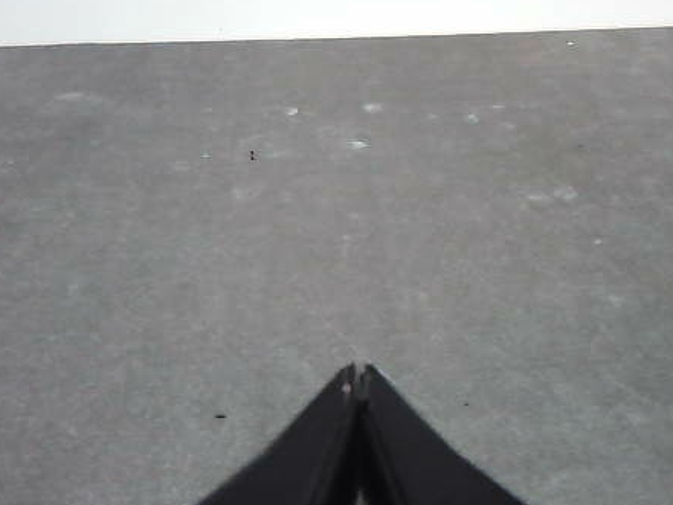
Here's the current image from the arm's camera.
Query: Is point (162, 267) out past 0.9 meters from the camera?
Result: nope
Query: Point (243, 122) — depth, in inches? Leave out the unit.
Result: 21.5
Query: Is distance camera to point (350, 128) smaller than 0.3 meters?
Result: nope
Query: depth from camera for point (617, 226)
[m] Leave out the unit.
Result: 0.403
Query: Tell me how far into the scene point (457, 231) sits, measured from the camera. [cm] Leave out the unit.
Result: 40.2
